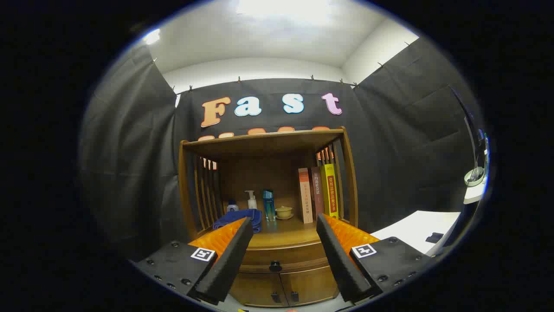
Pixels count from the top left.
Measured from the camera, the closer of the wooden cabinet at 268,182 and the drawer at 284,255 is the drawer.
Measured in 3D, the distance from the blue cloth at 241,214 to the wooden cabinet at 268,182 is 276 millimeters.
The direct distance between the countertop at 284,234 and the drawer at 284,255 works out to 124 millimeters.
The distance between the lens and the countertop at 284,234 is 471 millimeters.
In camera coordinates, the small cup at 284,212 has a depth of 652 millimeters.
